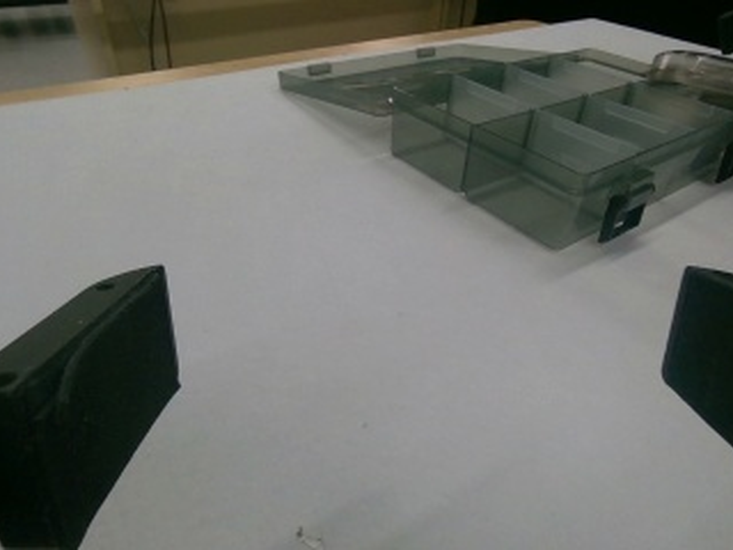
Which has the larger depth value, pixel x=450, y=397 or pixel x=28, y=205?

Farther: pixel x=28, y=205

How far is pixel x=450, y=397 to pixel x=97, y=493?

Estimated: 117 mm.

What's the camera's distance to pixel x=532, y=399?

About 166 mm from the camera.

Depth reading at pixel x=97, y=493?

Looks like 68 mm.

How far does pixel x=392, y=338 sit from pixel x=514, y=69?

The distance is about 225 mm.

